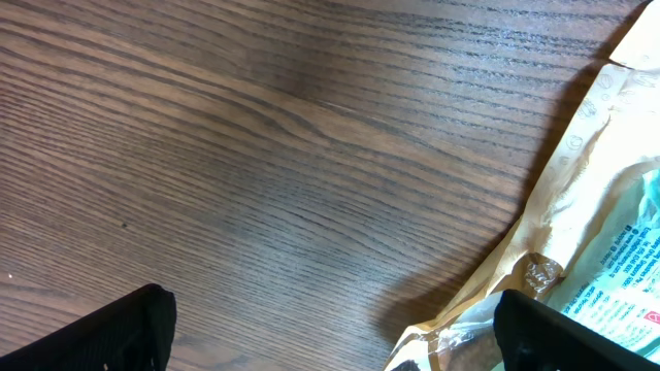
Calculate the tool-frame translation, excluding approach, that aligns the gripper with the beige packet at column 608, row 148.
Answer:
right by 4.2 in, up by 1.2 in
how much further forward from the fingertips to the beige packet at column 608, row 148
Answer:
2.0 in
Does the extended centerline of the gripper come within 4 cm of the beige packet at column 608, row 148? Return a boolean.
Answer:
false
